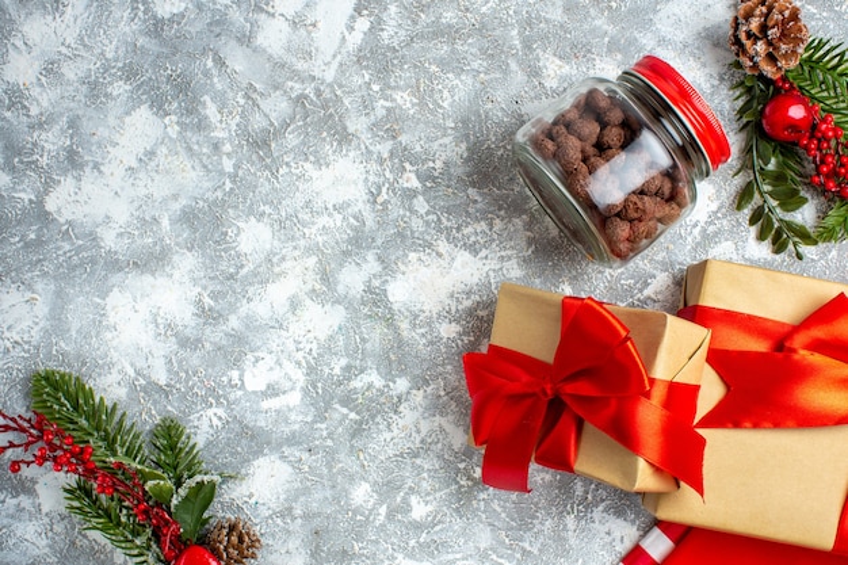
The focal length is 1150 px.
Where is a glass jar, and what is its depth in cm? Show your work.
Location: (622, 159)
Opposite edges: (546, 210), (703, 102)
Apparent size = sqrt((703 - 546)^2 + (210 - 102)^2) = 191 px
Physical size: about 11.5 cm
Distance from the camera = focal length * physical size / apparent size = 1150 * 11.5 / 191 = 69.2 cm
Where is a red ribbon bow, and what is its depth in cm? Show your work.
Location: (569, 400)
Opposite edges: (469, 392), (702, 438)
Apparent size = sqrt((702 - 469)^2 + (438 - 392)^2) = 237 px
Physical size: about 14.2 cm
Distance from the camera = focal length * physical size / apparent size = 1150 * 14.2 / 237 = 68.9 cm
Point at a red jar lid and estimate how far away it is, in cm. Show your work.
Location: (687, 106)
Opposite edges: (645, 56), (729, 157)
Apparent size = sqrt((729 - 645)^2 + (157 - 56)^2) = 131 px
Physical size: about 7.9 cm
Distance from the camera = focal length * physical size / apparent size = 1150 * 7.9 / 131 = 69.4 cm
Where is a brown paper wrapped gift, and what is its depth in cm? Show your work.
Location: (589, 443)
Opposite edges: (465, 362), (692, 411)
Apparent size = sqrt((692 - 465)^2 + (411 - 362)^2) = 232 px
Physical size: about 14.0 cm
Distance from the camera = focal length * physical size / apparent size = 1150 * 14.0 / 232 = 69.4 cm
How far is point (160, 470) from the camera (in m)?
0.76
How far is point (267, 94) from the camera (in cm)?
76.8
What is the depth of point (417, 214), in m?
0.77
